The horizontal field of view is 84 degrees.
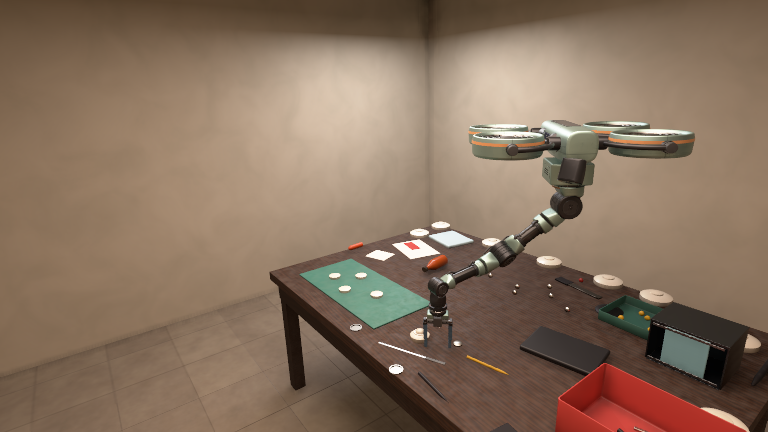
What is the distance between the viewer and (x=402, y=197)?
14.882ft

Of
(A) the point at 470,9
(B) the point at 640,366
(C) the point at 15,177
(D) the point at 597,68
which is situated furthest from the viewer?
(A) the point at 470,9

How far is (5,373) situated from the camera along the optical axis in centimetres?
281.9

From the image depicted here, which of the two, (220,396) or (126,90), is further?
(126,90)

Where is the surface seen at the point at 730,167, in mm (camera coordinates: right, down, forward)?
(2049, -287, 2519)

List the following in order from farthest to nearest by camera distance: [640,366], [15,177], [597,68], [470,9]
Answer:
1. [470,9]
2. [597,68]
3. [15,177]
4. [640,366]

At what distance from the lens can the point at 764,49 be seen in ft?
7.538

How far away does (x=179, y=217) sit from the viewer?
3.254 m

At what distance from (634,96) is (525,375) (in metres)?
2.271

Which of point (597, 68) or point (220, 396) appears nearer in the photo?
point (220, 396)

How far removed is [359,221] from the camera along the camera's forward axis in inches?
168.04

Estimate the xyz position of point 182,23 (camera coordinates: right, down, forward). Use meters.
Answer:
(-1.416, -1.352, 2.993)

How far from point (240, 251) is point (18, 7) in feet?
6.871

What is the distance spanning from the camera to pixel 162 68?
297.9cm

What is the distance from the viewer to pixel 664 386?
1409 mm

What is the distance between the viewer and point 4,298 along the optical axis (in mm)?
2732

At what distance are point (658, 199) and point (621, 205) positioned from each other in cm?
24.9

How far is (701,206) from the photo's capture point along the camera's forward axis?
2677 millimetres

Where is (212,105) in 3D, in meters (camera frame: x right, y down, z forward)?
(-1.298, -0.836, 3.223)

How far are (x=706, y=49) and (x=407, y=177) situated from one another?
266.4 cm

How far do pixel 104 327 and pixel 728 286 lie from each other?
4223 mm

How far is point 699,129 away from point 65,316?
4328 millimetres

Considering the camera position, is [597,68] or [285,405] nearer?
[285,405]
